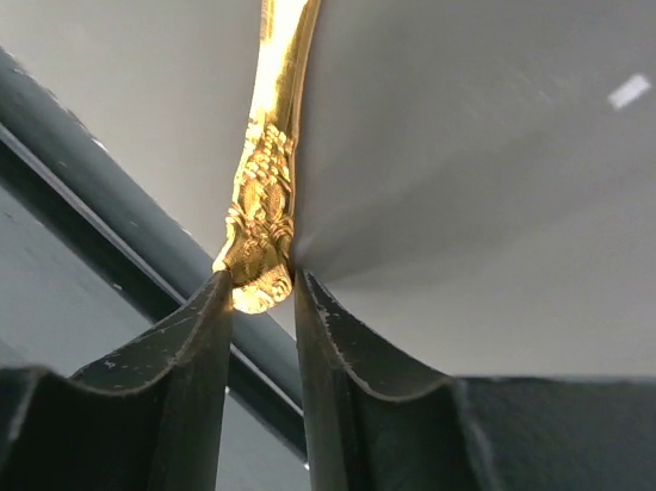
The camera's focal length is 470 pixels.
**How far apart sideways are the gripper tips and the gold metal utensil @ (254, 253), and in what direction? [centimetres]**
Left by 0.2 centimetres.

**Tell me the distance from the viewpoint to the gold metal utensil @ (254, 253).
a: 13.9 centimetres
b: 7.0 centimetres
c: 27.6 centimetres
d: 54.9 centimetres**
a

